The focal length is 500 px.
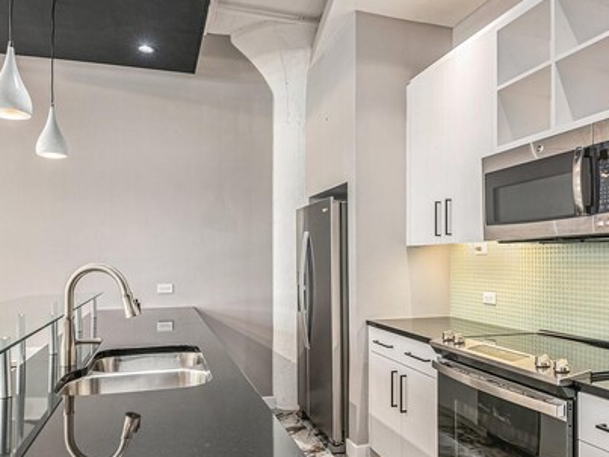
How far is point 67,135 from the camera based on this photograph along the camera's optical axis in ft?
13.6

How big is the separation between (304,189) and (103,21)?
192cm

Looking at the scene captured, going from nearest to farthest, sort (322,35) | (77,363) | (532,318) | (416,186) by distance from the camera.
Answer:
(77,363), (532,318), (416,186), (322,35)

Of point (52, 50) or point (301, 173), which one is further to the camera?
point (301, 173)

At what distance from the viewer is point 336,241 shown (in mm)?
3325

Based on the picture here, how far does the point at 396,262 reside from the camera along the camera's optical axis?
3242mm

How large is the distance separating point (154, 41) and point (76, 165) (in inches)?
49.8

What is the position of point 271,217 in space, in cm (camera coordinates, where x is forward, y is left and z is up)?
(448, 29, 10)

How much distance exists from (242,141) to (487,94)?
243cm

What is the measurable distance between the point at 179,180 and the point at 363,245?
6.28ft

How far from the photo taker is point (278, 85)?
4.35m

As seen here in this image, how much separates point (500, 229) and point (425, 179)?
79 centimetres

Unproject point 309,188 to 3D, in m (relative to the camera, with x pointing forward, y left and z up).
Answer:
(4.23, -0.04, 0.33)

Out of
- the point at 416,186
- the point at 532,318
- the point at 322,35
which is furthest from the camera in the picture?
the point at 322,35

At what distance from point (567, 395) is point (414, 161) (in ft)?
6.10

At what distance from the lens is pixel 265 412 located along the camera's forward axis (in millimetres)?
1358

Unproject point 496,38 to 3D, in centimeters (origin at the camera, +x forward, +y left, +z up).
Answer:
(246, -93, 92)

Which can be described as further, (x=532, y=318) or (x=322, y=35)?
(x=322, y=35)

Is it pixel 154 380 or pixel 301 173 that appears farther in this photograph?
pixel 301 173

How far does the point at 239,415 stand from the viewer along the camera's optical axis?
4.36ft

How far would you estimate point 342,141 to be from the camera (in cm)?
343

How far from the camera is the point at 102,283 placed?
4.26 meters

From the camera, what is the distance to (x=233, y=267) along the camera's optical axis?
14.4ft
